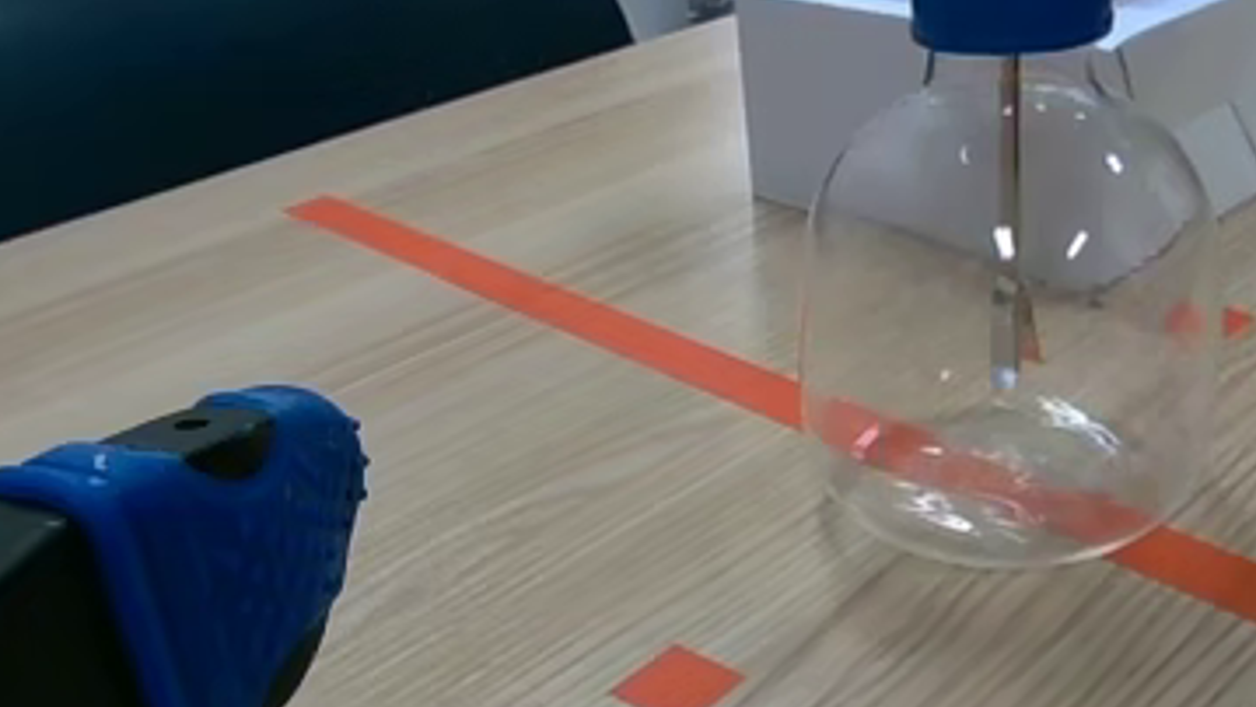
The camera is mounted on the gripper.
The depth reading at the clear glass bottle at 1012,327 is 26.1 centimetres.
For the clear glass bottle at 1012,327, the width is 8.2 centimetres.
